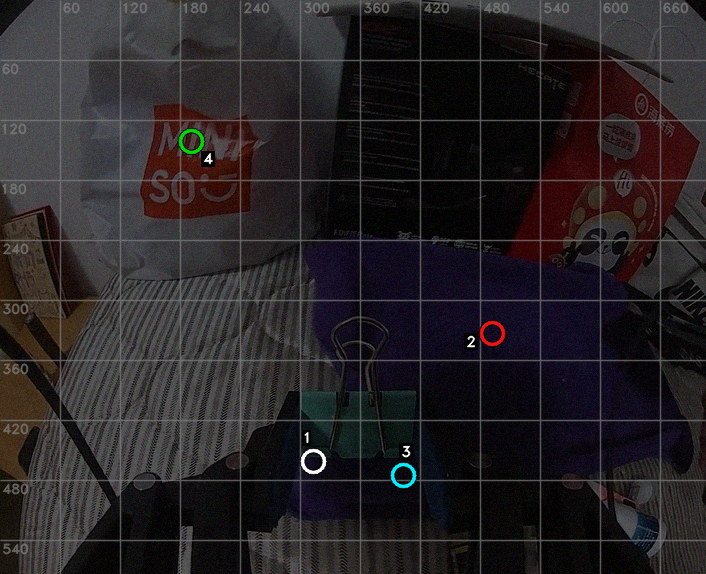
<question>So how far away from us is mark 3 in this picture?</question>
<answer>15.4cm</answer>
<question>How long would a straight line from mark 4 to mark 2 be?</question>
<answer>28.0cm</answer>
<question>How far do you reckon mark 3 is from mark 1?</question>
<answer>5.2cm</answer>
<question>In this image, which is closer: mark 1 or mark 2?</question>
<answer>mark 1</answer>
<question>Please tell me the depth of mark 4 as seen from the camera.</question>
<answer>17.7cm</answer>
